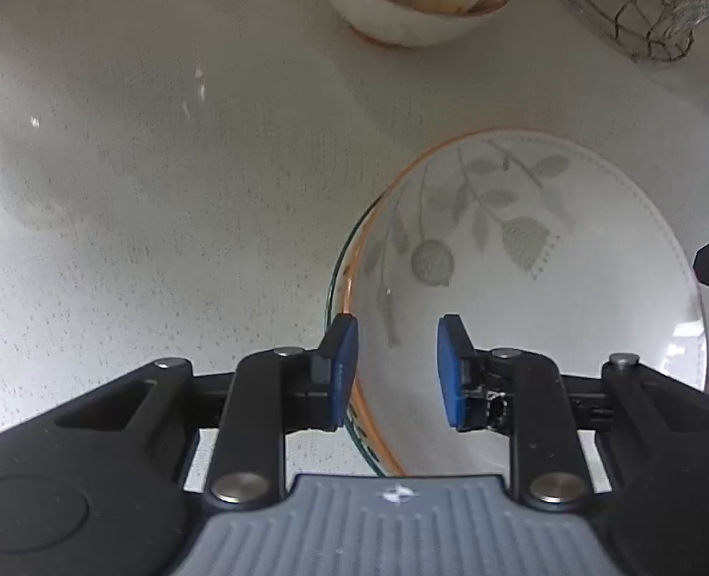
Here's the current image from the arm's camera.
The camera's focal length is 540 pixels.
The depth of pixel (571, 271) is 26.5 cm.
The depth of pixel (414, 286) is 23.6 cm.
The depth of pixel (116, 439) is 7.2 cm.
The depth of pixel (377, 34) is 26.2 cm.
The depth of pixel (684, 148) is 34.3 cm.
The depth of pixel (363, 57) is 29.0 cm.
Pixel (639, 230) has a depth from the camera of 25.5 cm.
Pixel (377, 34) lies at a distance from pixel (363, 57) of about 2.9 cm.
